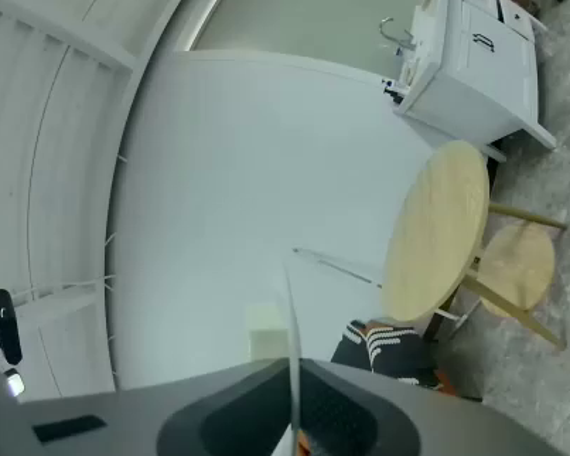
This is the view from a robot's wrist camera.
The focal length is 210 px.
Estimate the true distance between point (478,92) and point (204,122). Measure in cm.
116.9 cm
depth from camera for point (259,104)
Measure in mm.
968 mm
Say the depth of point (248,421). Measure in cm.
6.2 cm
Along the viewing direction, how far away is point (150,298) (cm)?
107.7 cm
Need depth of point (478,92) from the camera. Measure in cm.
52.8 cm
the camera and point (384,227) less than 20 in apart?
nope
